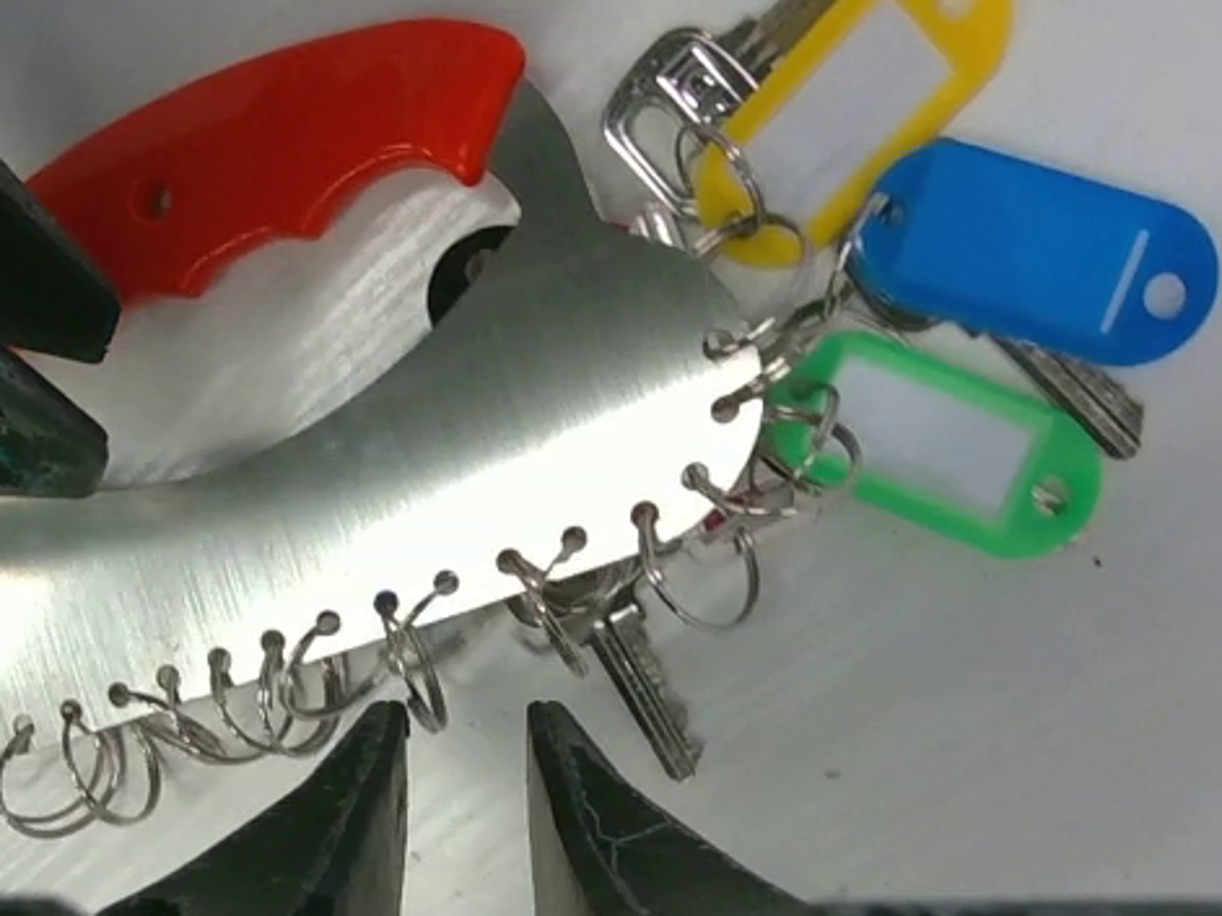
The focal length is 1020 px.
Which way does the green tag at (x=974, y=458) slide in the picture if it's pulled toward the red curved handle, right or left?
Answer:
left
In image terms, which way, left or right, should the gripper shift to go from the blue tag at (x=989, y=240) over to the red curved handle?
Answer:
left
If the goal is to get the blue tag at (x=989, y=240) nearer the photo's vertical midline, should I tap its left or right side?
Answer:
right
